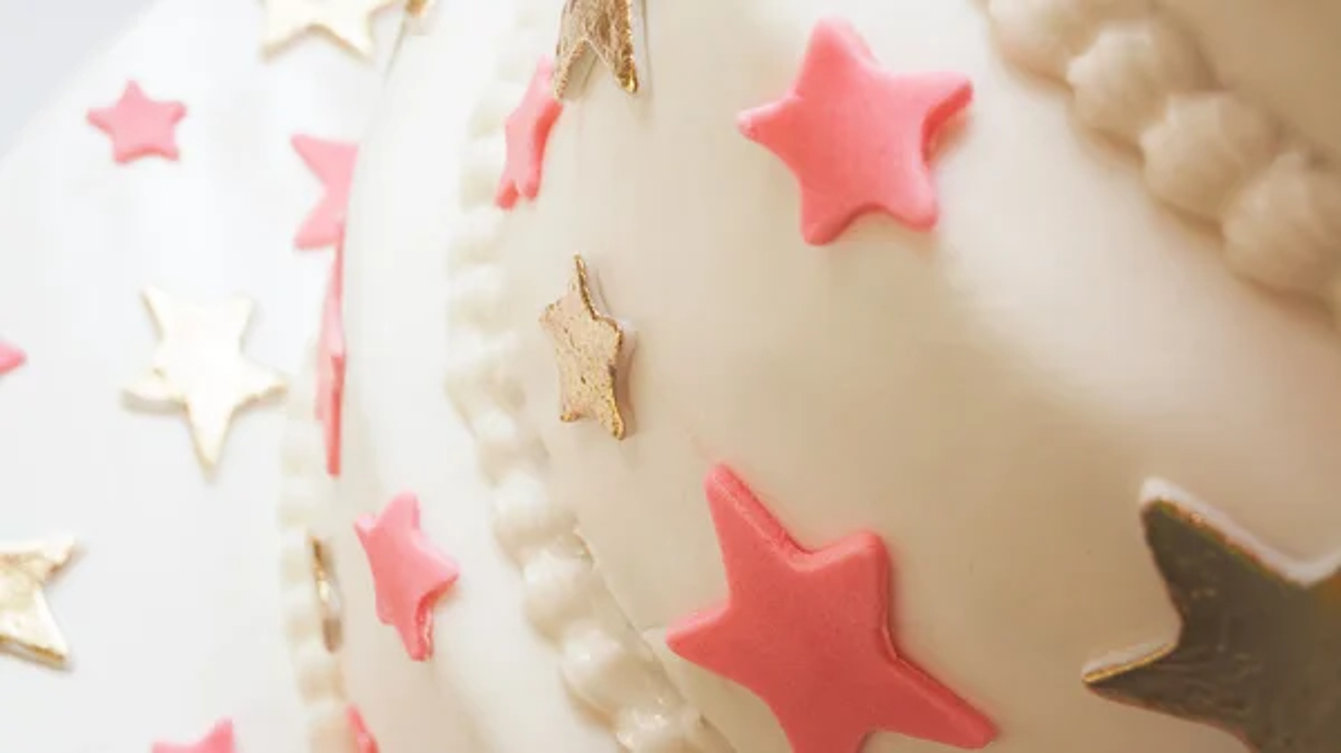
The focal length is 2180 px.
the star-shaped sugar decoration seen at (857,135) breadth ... 23mm
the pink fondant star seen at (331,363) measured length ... 34mm
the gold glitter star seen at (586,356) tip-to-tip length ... 22mm
